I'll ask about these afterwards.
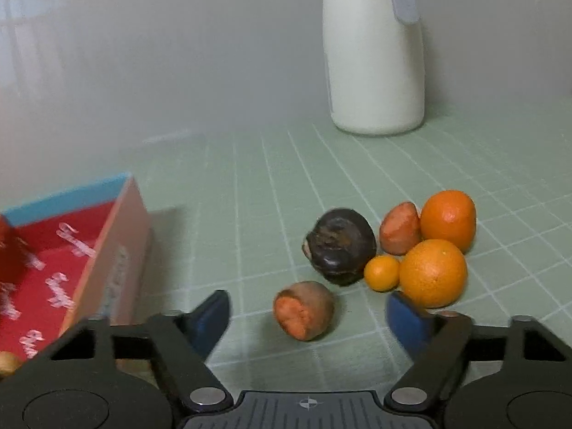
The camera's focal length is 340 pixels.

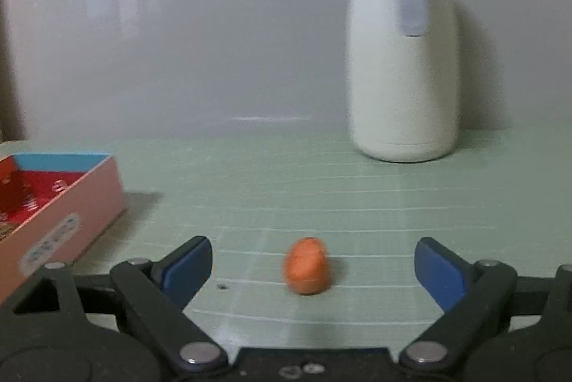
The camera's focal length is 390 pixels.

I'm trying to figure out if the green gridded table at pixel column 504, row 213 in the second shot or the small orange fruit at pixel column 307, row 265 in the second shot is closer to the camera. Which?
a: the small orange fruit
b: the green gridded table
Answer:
a
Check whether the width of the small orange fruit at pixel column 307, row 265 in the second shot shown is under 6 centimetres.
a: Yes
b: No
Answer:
a
